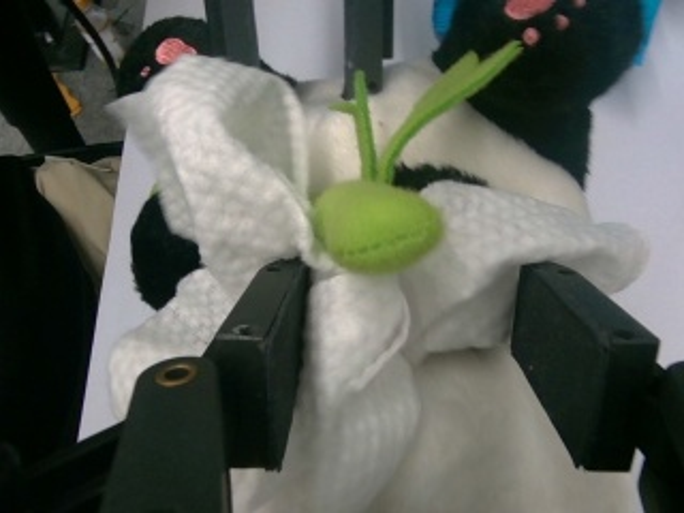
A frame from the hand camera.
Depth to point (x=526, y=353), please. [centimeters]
8.7 centimeters

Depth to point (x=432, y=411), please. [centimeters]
8.9 centimeters

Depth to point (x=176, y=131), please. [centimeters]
8.8 centimeters

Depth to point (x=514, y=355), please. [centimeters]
9.3 centimeters

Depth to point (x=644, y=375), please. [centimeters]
6.4 centimeters

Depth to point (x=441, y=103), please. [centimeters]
9.2 centimeters

